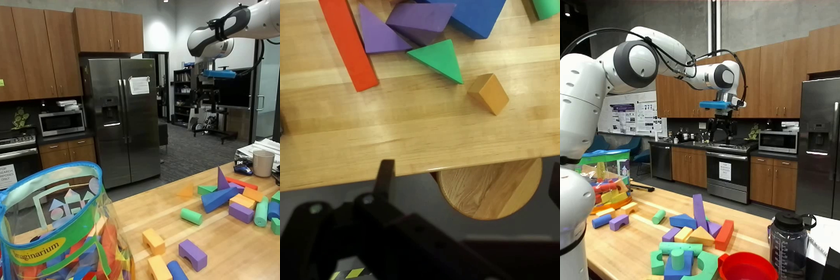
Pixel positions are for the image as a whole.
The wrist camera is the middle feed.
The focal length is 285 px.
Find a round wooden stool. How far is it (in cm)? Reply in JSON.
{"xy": [489, 190], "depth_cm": 89.0}
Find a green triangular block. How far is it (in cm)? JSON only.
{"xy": [441, 60], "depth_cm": 45.3}
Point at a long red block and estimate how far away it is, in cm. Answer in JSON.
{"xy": [349, 46], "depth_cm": 43.6}
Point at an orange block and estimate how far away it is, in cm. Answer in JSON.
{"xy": [491, 95], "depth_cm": 46.0}
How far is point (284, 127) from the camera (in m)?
0.48
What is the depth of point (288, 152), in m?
0.49
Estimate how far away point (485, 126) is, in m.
0.52
